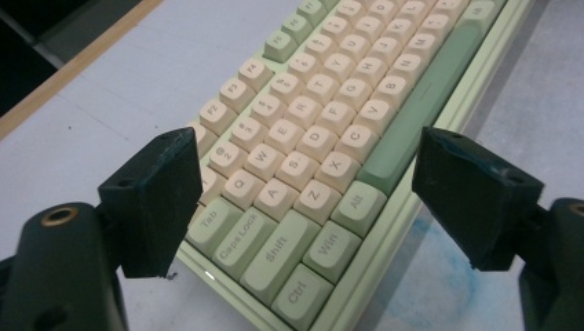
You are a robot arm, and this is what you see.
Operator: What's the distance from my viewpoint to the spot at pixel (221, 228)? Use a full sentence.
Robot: The spot at pixel (221, 228) appears at a camera distance of 145 millimetres.
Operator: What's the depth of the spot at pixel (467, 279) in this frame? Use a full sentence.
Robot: The estimated depth of the spot at pixel (467, 279) from the camera is 132 millimetres.
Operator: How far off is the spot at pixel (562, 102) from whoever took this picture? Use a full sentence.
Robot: The depth at the spot at pixel (562, 102) is 162 millimetres.
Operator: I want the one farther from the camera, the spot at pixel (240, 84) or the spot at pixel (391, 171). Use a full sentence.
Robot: Of the spot at pixel (240, 84) and the spot at pixel (391, 171), the more distant from the viewpoint is the spot at pixel (240, 84).
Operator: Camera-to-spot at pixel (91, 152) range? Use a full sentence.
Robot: Seen from the camera, the spot at pixel (91, 152) lies at a depth of 254 millimetres.
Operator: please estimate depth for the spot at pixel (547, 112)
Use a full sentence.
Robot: From where the picture was taken, the spot at pixel (547, 112) is about 162 millimetres away.
